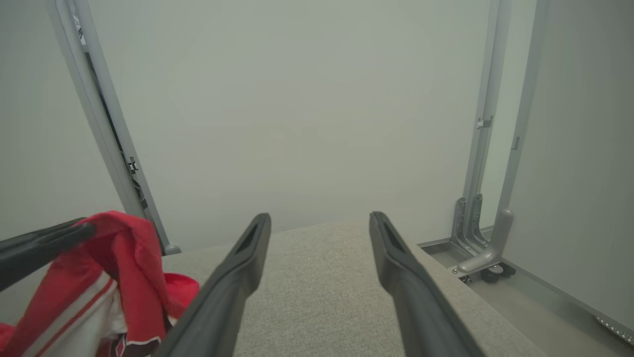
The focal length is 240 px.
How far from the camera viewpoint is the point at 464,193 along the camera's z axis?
0.846 m

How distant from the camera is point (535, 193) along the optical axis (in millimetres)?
552

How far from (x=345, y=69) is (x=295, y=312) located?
0.581 metres

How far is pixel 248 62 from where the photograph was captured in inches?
22.47

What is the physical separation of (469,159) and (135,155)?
3.176ft

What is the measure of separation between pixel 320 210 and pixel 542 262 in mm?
574

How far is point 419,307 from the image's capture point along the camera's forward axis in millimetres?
66

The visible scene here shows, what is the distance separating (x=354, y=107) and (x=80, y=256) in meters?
0.628

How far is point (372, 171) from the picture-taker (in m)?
0.740

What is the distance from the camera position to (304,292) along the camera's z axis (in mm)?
304

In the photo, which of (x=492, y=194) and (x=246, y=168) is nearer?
(x=246, y=168)

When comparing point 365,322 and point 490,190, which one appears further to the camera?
point 490,190

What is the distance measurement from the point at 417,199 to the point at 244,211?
21.82 inches

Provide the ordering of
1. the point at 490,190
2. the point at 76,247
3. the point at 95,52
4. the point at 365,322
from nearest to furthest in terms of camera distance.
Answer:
the point at 76,247 → the point at 365,322 → the point at 95,52 → the point at 490,190

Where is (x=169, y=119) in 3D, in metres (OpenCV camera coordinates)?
(-0.351, -0.186, 0.576)

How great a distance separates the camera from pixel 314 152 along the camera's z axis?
26.81 inches

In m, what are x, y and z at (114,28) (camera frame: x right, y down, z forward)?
(-0.425, -0.355, 0.492)

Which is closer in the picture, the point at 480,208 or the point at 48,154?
the point at 48,154

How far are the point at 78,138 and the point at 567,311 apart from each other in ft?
4.247

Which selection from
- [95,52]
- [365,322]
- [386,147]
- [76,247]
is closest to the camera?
[76,247]

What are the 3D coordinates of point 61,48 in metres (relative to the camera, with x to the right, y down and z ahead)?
(-0.529, -0.308, 0.475)

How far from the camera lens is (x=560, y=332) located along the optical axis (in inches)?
22.72

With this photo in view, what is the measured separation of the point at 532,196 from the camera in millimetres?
560
